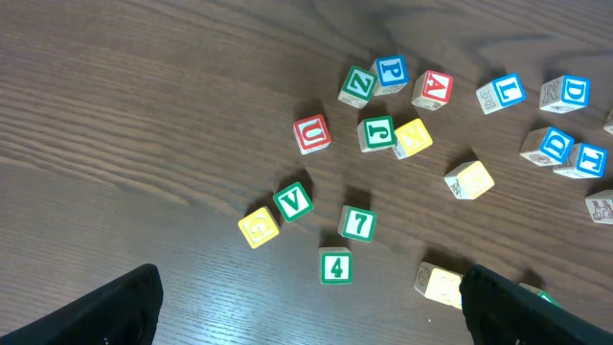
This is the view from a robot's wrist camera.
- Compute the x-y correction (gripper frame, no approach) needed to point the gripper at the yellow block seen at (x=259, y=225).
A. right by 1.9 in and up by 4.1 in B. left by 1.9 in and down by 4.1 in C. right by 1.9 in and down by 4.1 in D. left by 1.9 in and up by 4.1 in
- B
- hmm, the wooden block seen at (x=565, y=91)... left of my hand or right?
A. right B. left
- A
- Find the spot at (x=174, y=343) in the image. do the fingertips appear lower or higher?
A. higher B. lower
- A
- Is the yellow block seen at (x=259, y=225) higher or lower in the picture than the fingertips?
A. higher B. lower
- A
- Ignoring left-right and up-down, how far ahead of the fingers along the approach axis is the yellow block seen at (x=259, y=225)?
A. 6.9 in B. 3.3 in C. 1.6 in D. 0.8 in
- A
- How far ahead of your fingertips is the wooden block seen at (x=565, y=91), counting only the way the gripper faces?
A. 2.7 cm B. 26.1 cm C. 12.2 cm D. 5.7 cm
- B
